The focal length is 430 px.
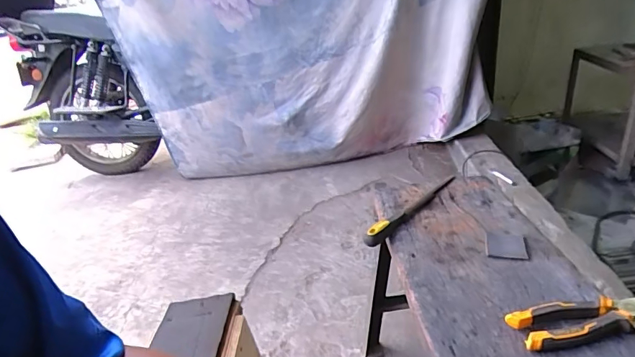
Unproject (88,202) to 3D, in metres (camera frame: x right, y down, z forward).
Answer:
(-1.096, 0.115, 2.063)

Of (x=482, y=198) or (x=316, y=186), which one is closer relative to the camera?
(x=482, y=198)

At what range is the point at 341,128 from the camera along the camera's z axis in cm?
189.5

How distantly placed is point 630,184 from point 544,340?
1.991 metres

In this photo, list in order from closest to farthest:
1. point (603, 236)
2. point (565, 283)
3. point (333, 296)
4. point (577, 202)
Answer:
point (565, 283), point (333, 296), point (603, 236), point (577, 202)

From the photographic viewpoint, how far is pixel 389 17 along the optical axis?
173.9cm

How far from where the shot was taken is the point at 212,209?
5.959ft

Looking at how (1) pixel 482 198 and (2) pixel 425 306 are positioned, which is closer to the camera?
(2) pixel 425 306

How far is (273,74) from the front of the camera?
182.2 cm

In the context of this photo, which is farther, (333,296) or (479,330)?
(333,296)

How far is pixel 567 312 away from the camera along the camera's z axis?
0.539 metres

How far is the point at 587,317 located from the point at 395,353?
22.62 inches

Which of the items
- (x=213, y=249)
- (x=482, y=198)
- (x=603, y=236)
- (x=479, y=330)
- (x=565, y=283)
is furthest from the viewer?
(x=603, y=236)

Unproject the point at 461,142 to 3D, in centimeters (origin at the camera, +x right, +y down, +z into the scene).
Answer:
(61.4, -15.2, 184.5)

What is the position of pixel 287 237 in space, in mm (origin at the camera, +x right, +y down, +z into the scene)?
(-107, 213, 1547)

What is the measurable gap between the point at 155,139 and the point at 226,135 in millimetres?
404

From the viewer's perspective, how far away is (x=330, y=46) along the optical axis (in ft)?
5.756

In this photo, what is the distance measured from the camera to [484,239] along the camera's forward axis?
72.3cm

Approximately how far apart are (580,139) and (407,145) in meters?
0.911

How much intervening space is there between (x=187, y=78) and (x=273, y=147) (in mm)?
460

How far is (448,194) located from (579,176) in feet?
5.460

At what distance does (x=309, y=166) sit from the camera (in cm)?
201.8

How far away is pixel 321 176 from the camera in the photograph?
6.404 ft
